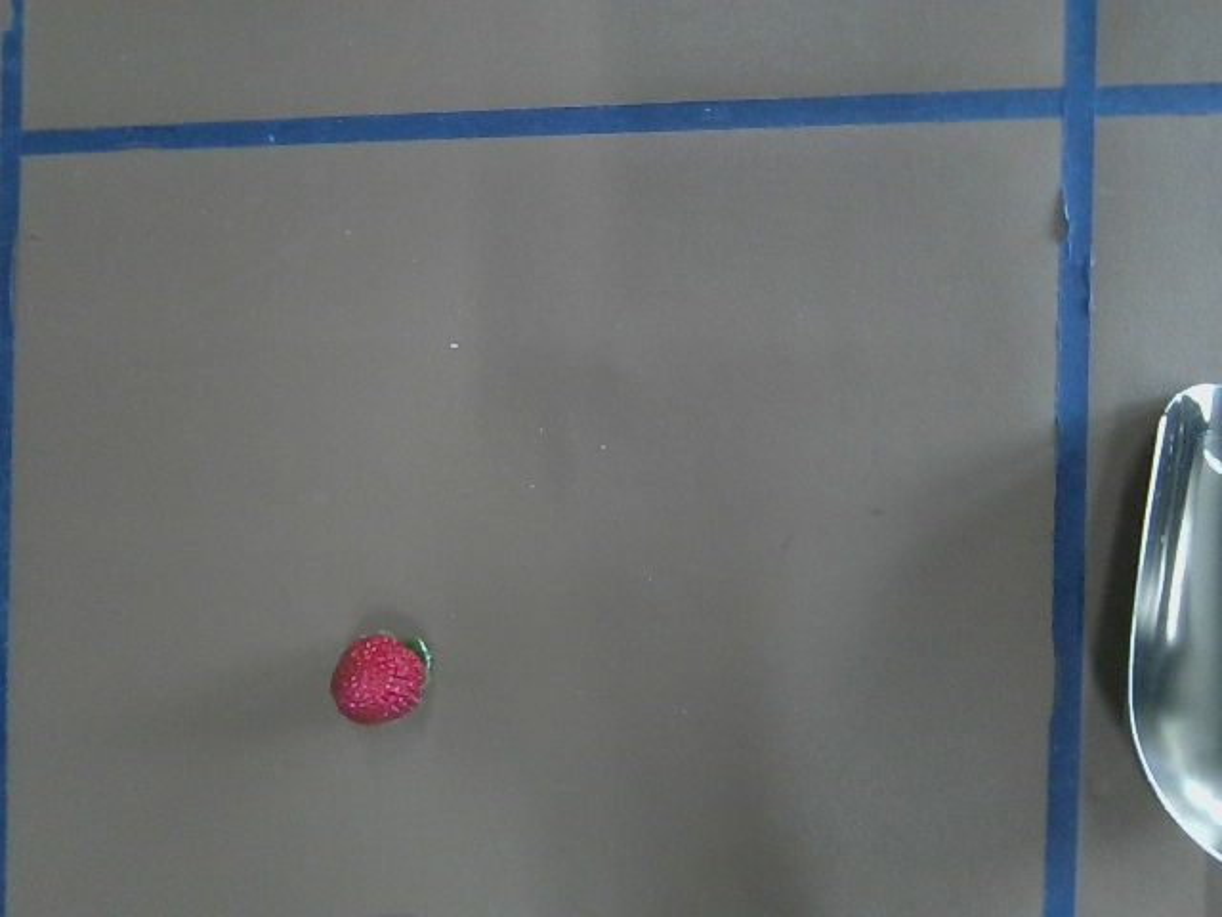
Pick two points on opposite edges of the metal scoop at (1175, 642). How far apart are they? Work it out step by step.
Actual span: about 12.8 cm
Edges: (1175, 398), (1175, 820)
Span in the image = 820 - 398 = 422 px
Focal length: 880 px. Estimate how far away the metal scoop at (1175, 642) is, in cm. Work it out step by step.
Depth = focal length * actual span / span in the image = 880 * 12.8 / 422 = 26.7 cm
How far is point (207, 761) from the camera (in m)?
0.339
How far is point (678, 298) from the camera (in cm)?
31.2
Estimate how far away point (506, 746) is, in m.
0.322
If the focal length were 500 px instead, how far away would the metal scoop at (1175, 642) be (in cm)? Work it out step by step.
Depth = focal length * actual span / span in the image = 500 * 12.8 / 422 = 15.2 cm
